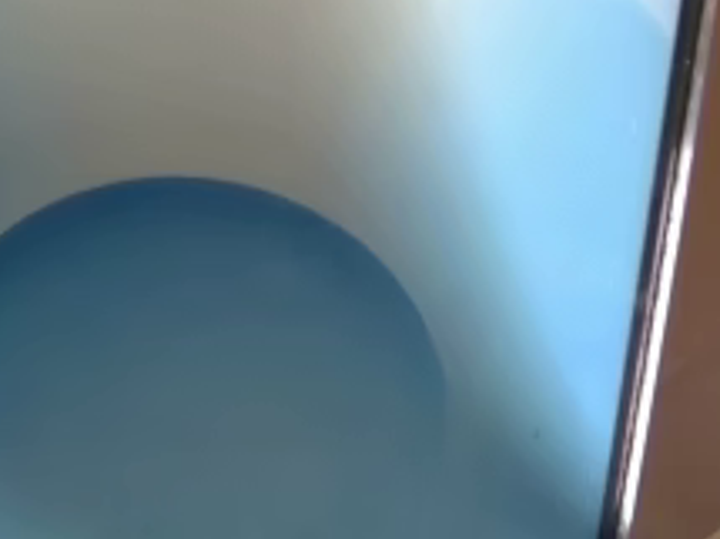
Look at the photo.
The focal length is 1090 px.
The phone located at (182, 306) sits 8.2 centimeters from the camera.
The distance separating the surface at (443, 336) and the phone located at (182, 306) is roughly 2.0 centimeters.
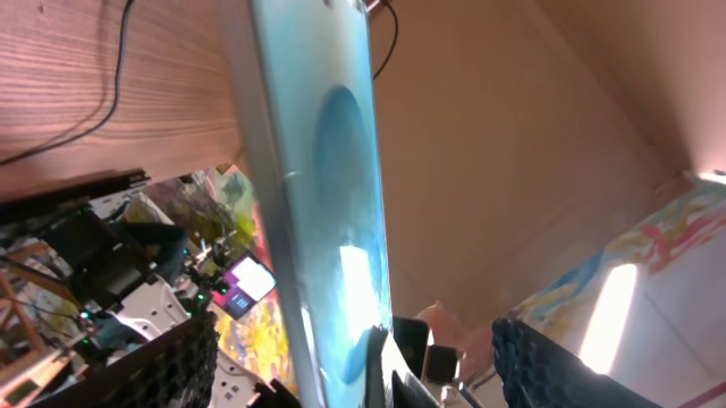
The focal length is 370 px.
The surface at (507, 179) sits 87.7 centimeters from the camera.
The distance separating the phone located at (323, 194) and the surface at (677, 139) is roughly 92.6 centimeters.
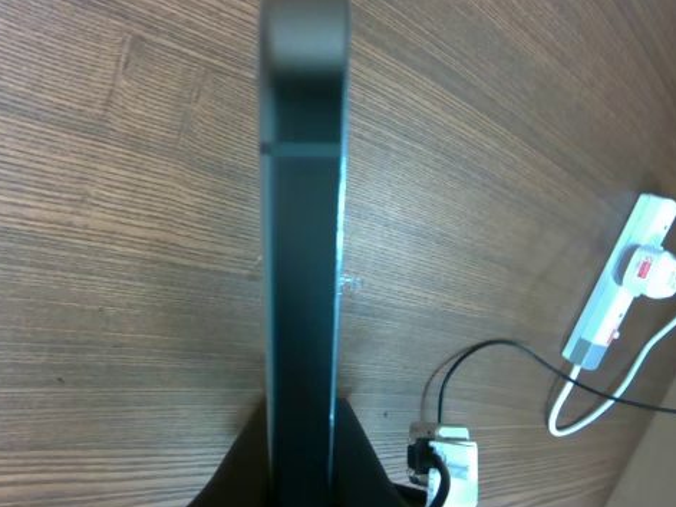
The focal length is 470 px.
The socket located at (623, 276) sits 51.7 centimeters from the camera.
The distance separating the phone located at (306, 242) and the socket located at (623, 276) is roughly 55.9 centimeters.
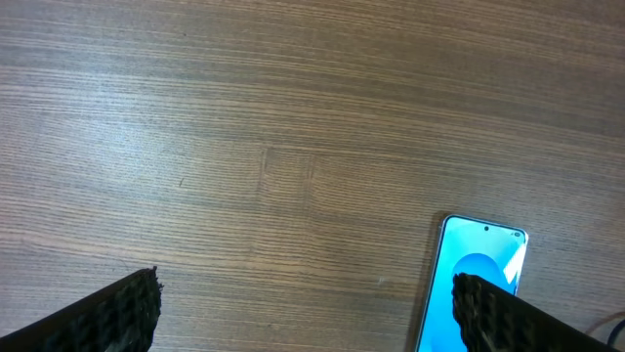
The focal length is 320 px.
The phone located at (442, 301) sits 24.8 centimeters from the camera.
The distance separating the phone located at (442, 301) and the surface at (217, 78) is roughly 24.7 centimeters.
